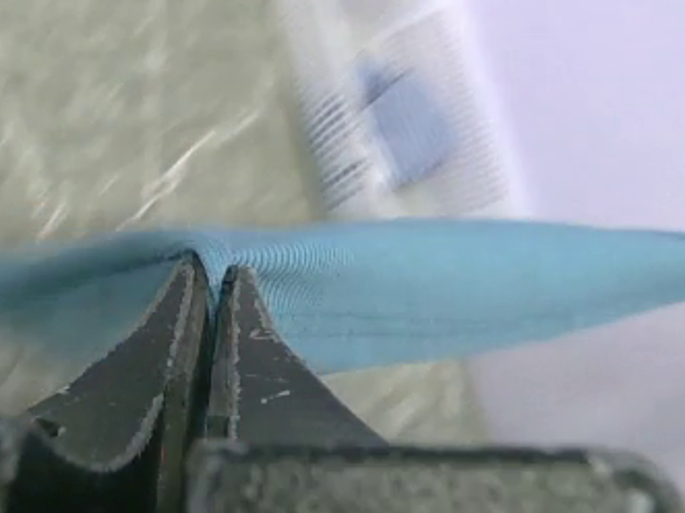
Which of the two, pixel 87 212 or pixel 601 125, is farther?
pixel 601 125

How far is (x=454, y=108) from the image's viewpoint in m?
0.972

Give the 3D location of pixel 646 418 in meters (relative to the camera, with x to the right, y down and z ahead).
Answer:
(0.298, 0.158, 0.851)

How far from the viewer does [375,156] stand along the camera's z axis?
32.69 inches

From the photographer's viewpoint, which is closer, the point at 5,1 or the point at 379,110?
the point at 5,1

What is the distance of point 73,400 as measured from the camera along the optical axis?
0.083 meters

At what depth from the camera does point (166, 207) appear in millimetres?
681

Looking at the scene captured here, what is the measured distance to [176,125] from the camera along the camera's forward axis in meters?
0.723

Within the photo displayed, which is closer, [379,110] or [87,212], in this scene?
[87,212]

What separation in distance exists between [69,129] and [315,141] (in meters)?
0.275

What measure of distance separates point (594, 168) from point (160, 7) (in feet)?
1.582

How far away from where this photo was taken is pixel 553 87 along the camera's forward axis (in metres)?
0.912

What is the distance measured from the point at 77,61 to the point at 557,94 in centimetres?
52.5

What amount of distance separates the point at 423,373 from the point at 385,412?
8.2 centimetres

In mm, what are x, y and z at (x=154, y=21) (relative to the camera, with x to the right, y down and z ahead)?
(-179, -223, 742)

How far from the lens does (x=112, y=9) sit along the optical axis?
0.708 m

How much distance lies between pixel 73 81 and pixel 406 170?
1.278 ft

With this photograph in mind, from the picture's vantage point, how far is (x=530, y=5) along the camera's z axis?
0.929 metres

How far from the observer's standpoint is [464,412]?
91.2 centimetres

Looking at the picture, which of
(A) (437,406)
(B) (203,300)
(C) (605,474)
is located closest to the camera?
(C) (605,474)

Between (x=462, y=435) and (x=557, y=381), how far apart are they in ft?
0.386

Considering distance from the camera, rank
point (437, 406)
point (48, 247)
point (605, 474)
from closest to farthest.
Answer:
point (605, 474), point (48, 247), point (437, 406)

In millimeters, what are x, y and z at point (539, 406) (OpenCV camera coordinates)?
(210, 160, 922)
